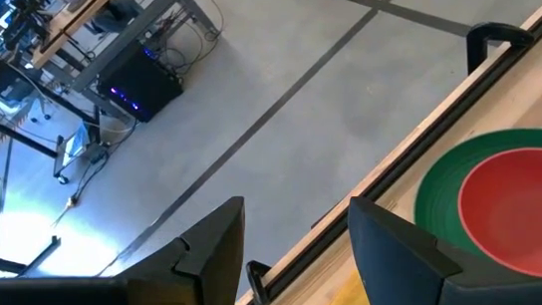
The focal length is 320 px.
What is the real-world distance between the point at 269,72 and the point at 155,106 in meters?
1.11

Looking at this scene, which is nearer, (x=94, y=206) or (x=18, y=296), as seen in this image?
(x=18, y=296)

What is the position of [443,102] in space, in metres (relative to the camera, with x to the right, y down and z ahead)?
(0.290, -0.084, 0.536)

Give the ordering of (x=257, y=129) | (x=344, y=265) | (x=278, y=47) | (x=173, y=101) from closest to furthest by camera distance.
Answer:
1. (x=344, y=265)
2. (x=257, y=129)
3. (x=278, y=47)
4. (x=173, y=101)

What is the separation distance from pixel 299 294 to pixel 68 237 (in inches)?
108.94

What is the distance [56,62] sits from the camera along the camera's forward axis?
2566 mm

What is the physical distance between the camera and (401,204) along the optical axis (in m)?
0.49

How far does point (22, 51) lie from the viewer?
8.252 feet

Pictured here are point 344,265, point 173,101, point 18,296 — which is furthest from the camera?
point 173,101

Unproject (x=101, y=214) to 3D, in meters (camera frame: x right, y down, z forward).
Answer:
(-1.354, 0.497, 2.559)

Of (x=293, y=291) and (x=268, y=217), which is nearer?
(x=293, y=291)

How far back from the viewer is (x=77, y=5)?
2204 mm

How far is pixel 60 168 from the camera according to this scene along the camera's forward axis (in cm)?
288.7

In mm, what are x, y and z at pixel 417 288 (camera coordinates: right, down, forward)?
(30, 28, 66)

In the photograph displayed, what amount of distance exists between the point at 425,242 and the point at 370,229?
0.058ft

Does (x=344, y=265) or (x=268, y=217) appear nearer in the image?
(x=344, y=265)

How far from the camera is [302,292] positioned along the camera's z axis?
500 mm

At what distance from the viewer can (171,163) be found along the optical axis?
242.0 cm

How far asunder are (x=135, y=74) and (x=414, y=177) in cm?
257.0

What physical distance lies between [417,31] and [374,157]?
0.83m

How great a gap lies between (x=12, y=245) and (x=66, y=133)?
1130 millimetres

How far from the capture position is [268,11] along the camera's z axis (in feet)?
9.17

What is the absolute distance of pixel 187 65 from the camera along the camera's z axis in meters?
3.03
